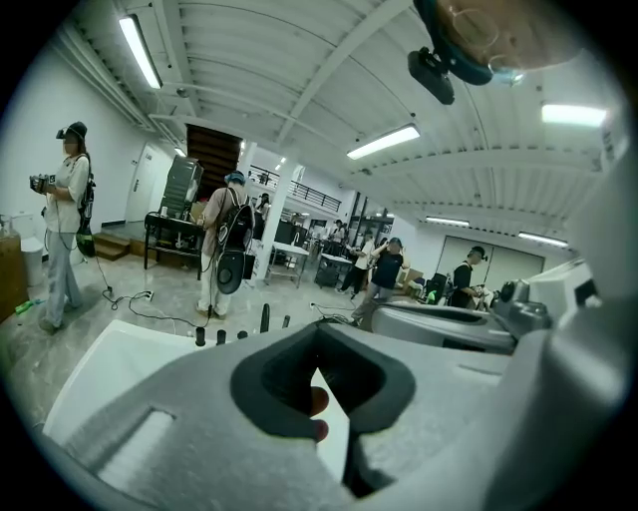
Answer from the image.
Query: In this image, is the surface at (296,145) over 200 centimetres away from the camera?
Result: yes
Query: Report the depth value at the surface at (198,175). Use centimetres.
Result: Roughly 241.3 centimetres.
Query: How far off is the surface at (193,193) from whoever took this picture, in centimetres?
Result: Close to 245.8 centimetres.
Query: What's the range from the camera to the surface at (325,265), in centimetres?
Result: Roughly 384.0 centimetres from the viewpoint.
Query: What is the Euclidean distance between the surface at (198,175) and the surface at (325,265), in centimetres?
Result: I get 358.6 centimetres.
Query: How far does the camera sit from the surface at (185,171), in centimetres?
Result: About 206.6 centimetres from the camera.
